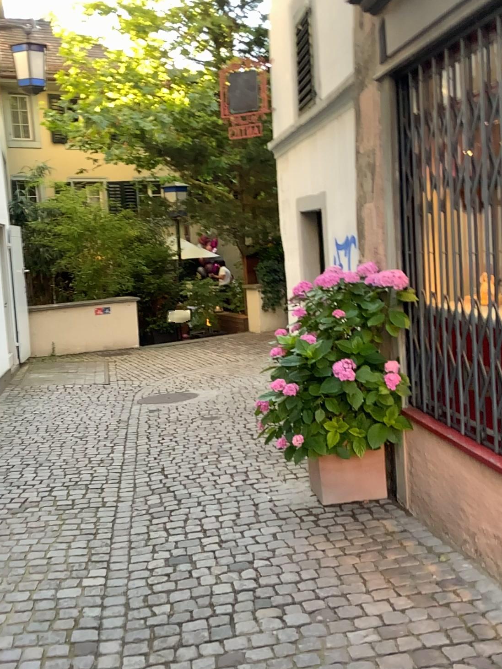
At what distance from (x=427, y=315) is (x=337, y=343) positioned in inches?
20.9

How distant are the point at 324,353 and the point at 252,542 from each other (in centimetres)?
102

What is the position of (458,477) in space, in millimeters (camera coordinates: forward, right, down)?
(3266, 914, 629)

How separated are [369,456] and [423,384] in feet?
1.93

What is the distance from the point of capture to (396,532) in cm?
355

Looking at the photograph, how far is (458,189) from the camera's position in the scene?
3.08 meters

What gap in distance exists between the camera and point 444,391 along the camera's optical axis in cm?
342

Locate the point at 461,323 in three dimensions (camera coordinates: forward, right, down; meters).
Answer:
(3.20, 0.92, -0.05)

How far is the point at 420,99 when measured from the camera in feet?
11.2

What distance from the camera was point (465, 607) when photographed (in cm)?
275

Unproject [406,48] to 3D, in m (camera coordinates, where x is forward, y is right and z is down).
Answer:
(3.20, 0.70, -1.28)

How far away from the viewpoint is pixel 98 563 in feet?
11.5

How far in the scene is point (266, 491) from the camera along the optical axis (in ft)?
14.4

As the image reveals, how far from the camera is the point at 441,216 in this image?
328 centimetres

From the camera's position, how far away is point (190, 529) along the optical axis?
12.7ft
